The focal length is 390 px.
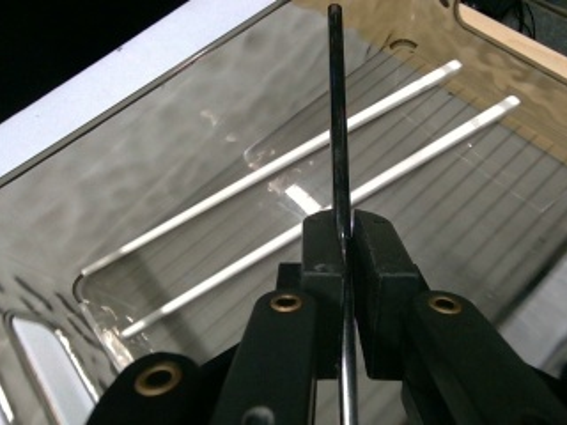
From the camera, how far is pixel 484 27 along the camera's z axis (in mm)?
209

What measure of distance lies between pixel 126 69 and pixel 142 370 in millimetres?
273

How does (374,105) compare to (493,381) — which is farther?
(374,105)

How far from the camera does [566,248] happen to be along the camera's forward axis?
0.584 feet

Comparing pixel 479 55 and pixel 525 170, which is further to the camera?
pixel 479 55

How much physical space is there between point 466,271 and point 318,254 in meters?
0.13

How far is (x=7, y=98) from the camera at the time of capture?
293 mm

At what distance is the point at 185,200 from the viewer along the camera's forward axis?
21.7cm

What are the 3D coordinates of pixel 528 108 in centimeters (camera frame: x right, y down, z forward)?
(13.8, -5.8, 20.8)

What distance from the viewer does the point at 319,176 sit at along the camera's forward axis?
215mm

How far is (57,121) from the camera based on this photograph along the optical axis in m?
0.27

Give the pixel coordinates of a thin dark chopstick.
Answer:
(337, 124)

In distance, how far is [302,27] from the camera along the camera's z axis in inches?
7.69

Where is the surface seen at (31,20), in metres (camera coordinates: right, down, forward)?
(-0.182, -0.139, 0.287)

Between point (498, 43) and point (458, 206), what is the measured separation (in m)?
0.10

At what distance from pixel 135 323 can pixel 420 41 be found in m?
0.24

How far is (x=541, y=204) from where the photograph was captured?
0.621 ft

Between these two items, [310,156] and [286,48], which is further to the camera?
[310,156]
